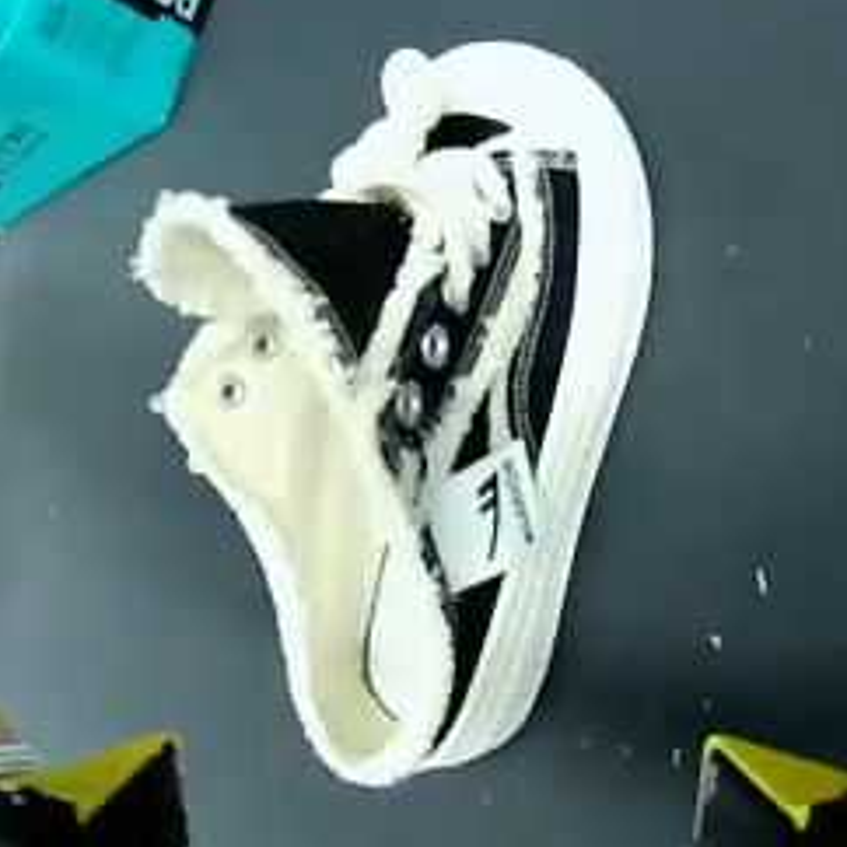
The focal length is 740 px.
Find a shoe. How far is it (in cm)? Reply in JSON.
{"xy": [397, 386], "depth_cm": 17.4}
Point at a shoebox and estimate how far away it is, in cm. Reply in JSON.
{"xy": [61, 61], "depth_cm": 38.8}
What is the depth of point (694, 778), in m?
0.204
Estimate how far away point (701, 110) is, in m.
0.230
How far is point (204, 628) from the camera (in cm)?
35.4
